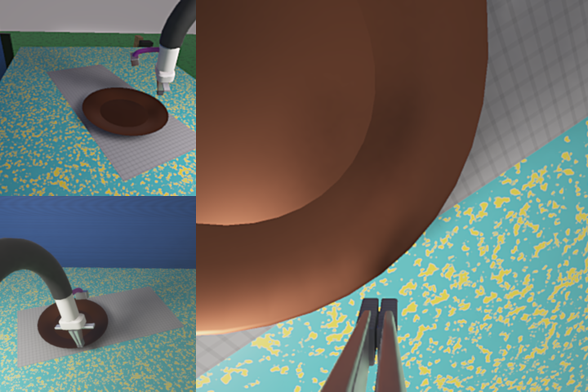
> When you look at this picture and think about how far things are from the camera, which would you say is nearer, the spot at (344,51) or the spot at (284,348)?
The spot at (344,51).
> Who's farther from the camera here, the plate @ (290,149) or the spot at (490,301)?
The spot at (490,301).
> How far is the spot at (576,349) from me, looking through this camera?
252 millimetres.
> Please give distance of the spot at (555,143) from the plate @ (290,149).
172 millimetres.
